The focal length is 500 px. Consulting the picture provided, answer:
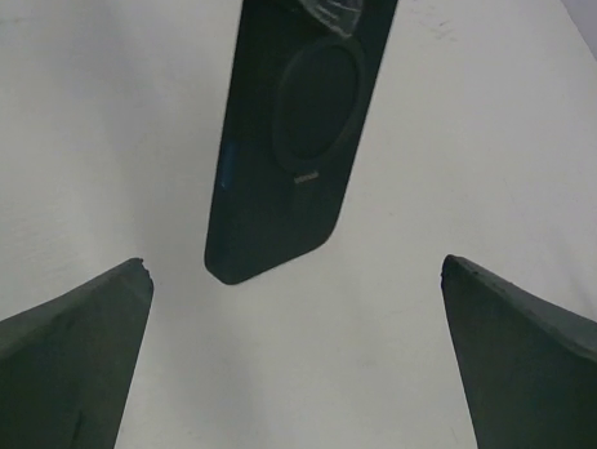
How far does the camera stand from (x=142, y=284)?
14.3 centimetres

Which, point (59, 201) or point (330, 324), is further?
point (330, 324)

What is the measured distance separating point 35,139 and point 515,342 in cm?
31.2

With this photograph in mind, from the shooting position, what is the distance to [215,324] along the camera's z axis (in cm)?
32.7

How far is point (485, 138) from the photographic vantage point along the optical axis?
48.6 centimetres

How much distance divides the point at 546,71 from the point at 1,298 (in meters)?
0.570

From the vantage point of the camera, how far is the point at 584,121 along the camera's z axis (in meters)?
0.560

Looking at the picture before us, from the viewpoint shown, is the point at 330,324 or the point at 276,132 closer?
the point at 276,132

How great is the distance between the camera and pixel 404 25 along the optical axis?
489 millimetres

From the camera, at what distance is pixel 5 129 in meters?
0.312

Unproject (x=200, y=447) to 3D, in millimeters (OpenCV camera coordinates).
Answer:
(-58, 132, 302)

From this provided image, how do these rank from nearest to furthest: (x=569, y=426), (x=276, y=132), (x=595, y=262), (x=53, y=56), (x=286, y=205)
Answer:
(x=569, y=426)
(x=276, y=132)
(x=286, y=205)
(x=53, y=56)
(x=595, y=262)

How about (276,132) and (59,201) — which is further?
(59,201)

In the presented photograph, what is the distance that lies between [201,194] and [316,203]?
0.156m

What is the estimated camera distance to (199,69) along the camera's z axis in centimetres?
38.1

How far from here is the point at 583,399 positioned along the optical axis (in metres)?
0.076

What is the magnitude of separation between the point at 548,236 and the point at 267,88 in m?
0.407

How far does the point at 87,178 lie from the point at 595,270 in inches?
18.26

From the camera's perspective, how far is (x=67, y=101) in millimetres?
333

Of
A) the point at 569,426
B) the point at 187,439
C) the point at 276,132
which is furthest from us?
the point at 187,439

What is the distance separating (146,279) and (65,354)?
0.172 feet

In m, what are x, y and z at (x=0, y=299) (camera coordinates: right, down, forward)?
(-0.168, 0.042, 0.283)

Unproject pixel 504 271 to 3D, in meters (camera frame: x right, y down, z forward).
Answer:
(0.182, 0.041, 0.442)
